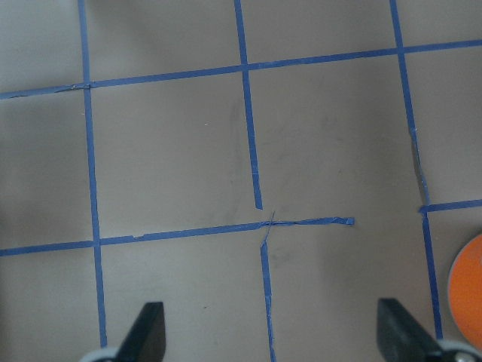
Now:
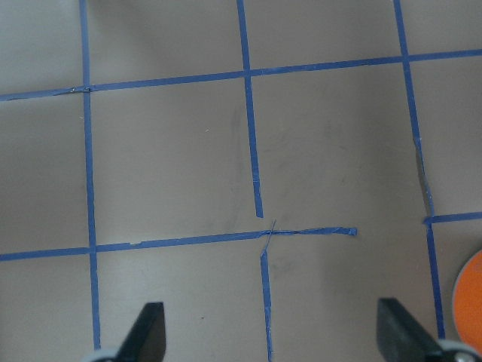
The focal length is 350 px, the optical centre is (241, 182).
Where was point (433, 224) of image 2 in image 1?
[428, 212]
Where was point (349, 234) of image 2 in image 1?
[347, 223]
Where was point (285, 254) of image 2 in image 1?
[285, 244]
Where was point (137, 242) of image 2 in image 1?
[140, 235]
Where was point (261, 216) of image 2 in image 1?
[261, 208]
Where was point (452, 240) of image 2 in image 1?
[447, 228]
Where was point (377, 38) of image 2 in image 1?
[372, 30]
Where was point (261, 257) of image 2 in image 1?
[261, 247]
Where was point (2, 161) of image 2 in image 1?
[6, 157]
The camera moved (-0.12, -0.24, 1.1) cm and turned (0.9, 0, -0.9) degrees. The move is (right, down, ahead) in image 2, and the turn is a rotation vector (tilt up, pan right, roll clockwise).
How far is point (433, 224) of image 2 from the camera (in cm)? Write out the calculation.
Same point in image 1: (428, 212)
Lens distortion: small
With the camera's turn undone = (428, 212) rotated by (-0.9, 0, 0.9) degrees = (428, 220)
Shift in x = 428 - 433 = -5 px, too small to triangulate
Depth: about 49.4 cm
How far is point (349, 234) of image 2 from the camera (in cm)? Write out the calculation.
Same point in image 1: (347, 223)
Lens distortion: small
With the camera's turn undone = (347, 223) rotated by (-0.9, 0, 0.9) degrees = (347, 230)
Shift in y = 230 - 234 = -4 px, too small to triangulate
Depth: about 49.5 cm
